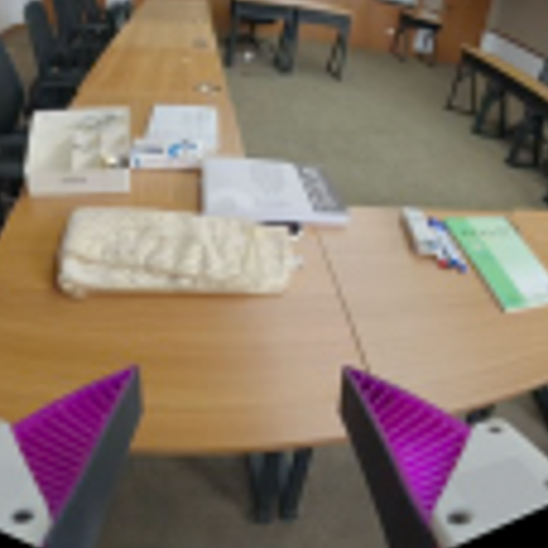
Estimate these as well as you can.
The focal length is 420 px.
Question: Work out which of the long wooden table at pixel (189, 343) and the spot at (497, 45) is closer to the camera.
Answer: the long wooden table at pixel (189, 343)

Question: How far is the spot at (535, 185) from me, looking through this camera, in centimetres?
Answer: ~316.1 cm

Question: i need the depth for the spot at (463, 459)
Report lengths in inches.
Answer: ~3.6 in

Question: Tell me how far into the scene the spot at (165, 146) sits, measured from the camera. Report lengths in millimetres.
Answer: ~879 mm

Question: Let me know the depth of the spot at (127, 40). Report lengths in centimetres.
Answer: ~163.0 cm

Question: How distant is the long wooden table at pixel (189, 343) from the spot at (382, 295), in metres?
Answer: ~0.330 m

